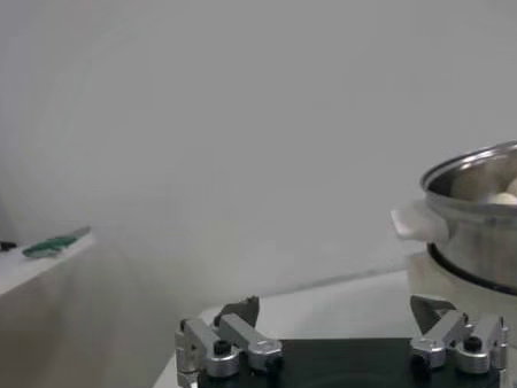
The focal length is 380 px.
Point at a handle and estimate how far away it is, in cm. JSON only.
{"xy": [421, 226], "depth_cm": 34.4}
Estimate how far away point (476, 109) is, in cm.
62.9
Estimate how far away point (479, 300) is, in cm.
31.2
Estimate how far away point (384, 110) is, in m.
0.634
